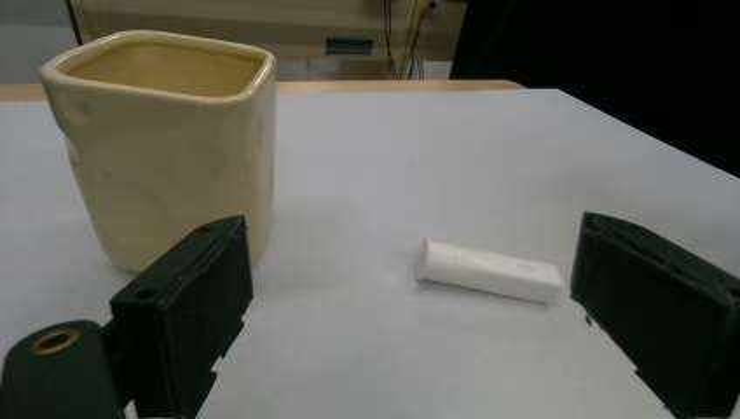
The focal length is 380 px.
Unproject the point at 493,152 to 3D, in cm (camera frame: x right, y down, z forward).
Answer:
(13.4, -6.2, 41.5)

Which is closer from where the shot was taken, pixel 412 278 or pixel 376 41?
pixel 412 278

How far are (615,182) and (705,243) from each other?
98 mm

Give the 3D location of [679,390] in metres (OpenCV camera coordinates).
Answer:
(0.055, 0.032, 0.067)

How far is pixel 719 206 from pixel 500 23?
1190 millimetres

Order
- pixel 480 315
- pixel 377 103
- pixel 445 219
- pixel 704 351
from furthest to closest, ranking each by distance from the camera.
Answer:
1. pixel 377 103
2. pixel 445 219
3. pixel 480 315
4. pixel 704 351

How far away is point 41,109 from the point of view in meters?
0.329

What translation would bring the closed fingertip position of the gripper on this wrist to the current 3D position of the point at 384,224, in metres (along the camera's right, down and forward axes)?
(0.001, 0.003, 0.171)

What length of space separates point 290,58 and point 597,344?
148.1cm

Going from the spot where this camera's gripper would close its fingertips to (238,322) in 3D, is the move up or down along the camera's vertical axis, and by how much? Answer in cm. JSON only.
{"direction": "down", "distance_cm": 1.8}

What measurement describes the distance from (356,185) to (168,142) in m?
0.176

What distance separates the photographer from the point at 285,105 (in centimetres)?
41.8

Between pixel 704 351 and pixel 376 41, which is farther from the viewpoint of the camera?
pixel 376 41

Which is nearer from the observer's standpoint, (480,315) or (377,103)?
(480,315)

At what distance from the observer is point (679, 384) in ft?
0.219

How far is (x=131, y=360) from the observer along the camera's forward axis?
60mm

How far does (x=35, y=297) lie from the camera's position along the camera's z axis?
191mm

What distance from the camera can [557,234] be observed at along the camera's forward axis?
0.311m

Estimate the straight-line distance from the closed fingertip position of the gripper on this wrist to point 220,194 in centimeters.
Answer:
10.3

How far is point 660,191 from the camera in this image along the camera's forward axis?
40.9 cm

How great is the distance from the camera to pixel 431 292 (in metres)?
0.238

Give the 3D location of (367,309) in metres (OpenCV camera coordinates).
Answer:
(-0.002, 0.058, 0.219)

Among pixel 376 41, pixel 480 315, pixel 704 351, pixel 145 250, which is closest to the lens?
pixel 704 351

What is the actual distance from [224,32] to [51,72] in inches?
52.86

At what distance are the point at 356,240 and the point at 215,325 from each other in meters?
0.192

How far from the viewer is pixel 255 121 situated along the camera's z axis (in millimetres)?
171

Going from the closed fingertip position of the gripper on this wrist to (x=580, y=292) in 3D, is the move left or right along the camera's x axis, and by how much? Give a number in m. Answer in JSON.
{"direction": "right", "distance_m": 0.040}
